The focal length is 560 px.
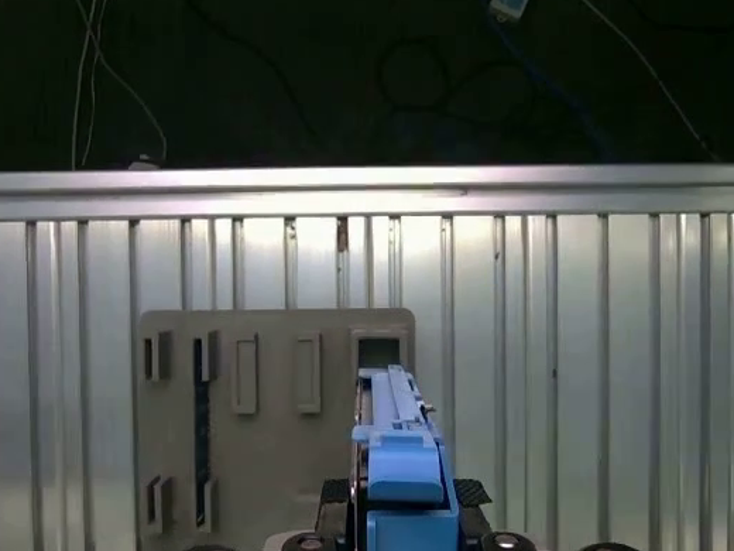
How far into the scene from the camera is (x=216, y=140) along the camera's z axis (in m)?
1.271

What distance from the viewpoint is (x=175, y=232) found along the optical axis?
1.407ft

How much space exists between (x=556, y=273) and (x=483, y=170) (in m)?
0.097

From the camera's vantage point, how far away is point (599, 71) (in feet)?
4.161

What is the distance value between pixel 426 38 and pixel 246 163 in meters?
0.491

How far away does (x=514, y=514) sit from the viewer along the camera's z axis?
0.426 metres

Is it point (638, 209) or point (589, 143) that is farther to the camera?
point (589, 143)

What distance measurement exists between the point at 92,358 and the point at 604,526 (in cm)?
41.6

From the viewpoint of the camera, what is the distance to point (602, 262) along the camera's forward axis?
43.1cm

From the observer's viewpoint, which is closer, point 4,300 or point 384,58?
point 4,300

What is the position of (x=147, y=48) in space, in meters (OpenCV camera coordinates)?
(-0.497, -0.512, 1.268)

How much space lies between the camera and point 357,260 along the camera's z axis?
43.0 cm

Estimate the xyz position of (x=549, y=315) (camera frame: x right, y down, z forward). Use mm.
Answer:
(141, 31, 431)

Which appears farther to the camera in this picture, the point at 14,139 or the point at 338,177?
the point at 14,139

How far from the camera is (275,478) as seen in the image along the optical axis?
417 mm

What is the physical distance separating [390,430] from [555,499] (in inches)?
13.20

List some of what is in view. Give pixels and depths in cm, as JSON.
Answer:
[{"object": "fixture", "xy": [274, 433], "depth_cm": 41.7}]

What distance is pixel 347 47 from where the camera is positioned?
1262 millimetres
